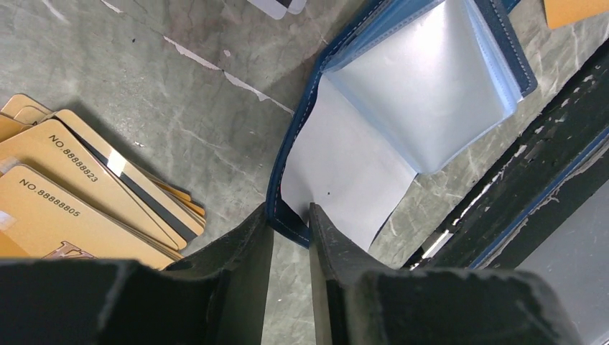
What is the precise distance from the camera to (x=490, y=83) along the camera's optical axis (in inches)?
5.84

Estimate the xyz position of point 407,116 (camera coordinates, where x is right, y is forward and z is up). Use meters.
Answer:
(0.051, 0.153, 0.029)

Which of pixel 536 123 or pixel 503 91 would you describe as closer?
pixel 503 91

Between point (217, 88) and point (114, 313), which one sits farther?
point (217, 88)

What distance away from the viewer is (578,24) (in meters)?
0.182

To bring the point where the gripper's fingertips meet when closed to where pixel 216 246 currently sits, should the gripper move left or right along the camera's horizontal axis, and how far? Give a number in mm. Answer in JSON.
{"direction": "left", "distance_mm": 19}

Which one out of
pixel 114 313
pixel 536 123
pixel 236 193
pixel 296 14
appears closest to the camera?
pixel 114 313

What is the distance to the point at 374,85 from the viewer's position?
0.473ft

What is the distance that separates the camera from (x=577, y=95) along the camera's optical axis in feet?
0.692

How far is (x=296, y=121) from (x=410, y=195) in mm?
107

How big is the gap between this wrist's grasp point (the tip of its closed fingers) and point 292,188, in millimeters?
11

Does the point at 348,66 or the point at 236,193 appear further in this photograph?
the point at 236,193

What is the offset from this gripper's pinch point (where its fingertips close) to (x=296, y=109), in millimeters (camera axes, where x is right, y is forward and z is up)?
(3, 6, 50)

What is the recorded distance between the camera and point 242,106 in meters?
0.150

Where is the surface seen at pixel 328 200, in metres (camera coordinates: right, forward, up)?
(0.013, 0.161, -0.014)

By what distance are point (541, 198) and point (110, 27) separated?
0.313 m

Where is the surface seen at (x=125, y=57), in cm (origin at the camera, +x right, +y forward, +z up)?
(-7.3, 12.6, 4.8)

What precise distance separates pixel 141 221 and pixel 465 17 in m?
0.176

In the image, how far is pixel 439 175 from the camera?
211mm

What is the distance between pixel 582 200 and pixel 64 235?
379 mm

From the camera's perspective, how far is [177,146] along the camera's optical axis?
0.492 feet

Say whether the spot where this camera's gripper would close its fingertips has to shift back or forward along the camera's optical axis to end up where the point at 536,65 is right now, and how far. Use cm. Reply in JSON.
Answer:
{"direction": "forward", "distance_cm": 3.9}

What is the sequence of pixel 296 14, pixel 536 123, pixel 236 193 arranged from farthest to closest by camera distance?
1. pixel 536 123
2. pixel 236 193
3. pixel 296 14

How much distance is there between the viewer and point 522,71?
0.528 ft

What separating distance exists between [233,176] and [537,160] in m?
0.224

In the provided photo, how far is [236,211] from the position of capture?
0.179 m

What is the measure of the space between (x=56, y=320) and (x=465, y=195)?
0.247m
